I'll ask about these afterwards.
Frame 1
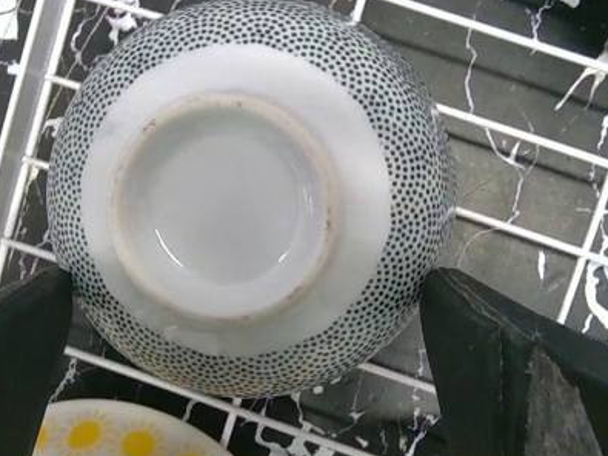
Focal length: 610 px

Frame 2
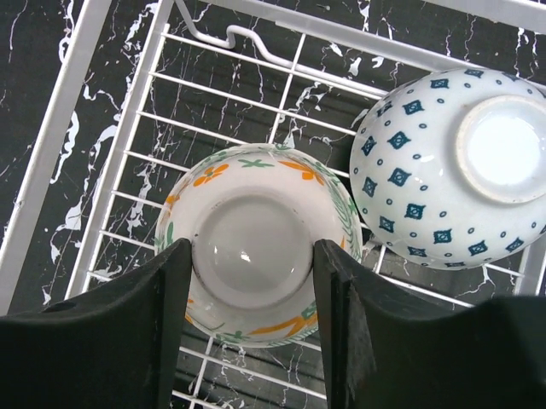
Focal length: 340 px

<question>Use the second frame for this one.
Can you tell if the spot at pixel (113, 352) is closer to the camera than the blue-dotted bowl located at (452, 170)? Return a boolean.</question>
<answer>True</answer>
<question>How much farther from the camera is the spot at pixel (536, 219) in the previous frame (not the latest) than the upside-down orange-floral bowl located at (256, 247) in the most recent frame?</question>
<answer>7.8 cm.</answer>
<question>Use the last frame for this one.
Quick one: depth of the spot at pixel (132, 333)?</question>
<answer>Around 7.0 cm.</answer>
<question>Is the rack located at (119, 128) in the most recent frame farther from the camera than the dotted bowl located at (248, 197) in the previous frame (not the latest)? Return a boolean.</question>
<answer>True</answer>
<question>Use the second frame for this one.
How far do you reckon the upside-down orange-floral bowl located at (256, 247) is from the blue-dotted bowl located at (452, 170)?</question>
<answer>Around 9.4 cm.</answer>
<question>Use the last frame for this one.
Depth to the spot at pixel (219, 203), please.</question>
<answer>Around 14.4 cm.</answer>
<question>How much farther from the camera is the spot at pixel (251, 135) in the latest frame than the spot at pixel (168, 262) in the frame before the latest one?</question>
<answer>12.0 cm.</answer>
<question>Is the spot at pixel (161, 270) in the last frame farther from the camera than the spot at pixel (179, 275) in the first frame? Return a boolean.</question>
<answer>False</answer>
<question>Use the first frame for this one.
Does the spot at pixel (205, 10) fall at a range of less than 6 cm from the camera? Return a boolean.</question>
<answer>False</answer>
